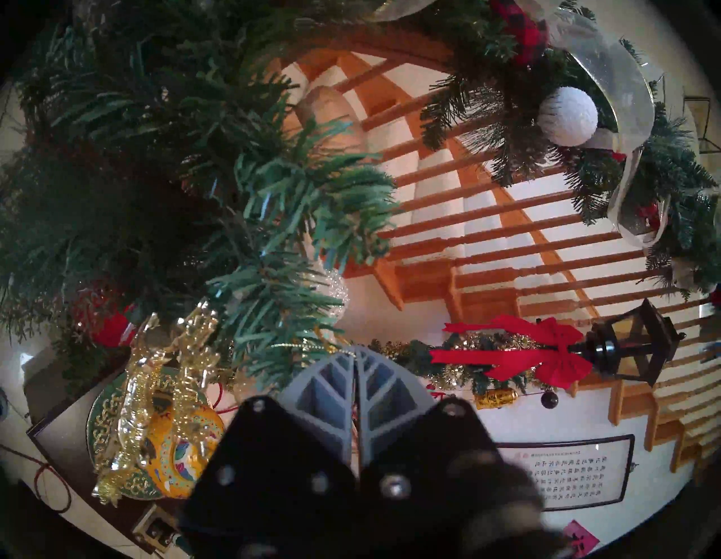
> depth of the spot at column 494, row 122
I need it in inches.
12.4 in
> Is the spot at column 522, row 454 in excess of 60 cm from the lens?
yep
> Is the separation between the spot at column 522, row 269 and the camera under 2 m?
yep
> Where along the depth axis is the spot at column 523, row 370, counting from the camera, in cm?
69.2 cm
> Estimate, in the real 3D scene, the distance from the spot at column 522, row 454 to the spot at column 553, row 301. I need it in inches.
27.8 in
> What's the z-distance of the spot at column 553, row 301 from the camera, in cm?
88.0 cm
